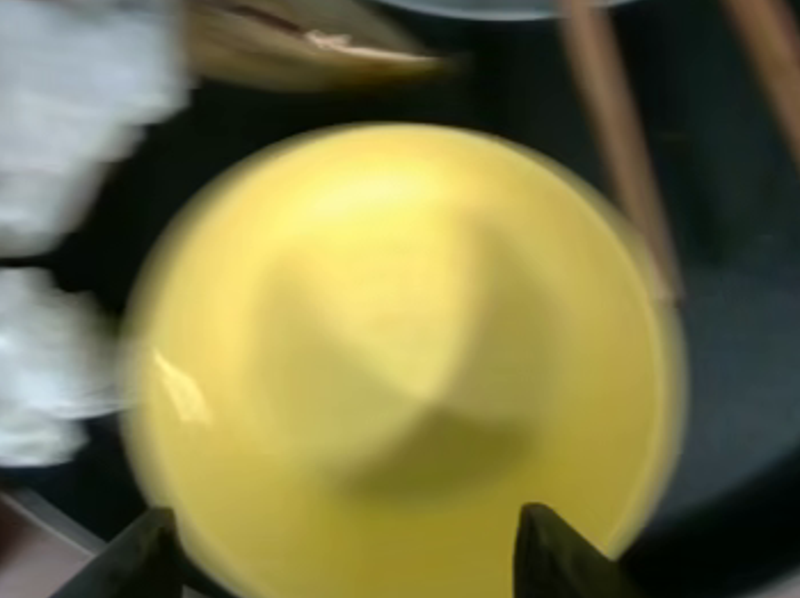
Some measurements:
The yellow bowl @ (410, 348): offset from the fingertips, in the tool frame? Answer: right by 0.017 m, then down by 0.036 m, then forward by 0.108 m
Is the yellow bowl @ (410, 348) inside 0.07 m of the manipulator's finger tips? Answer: no
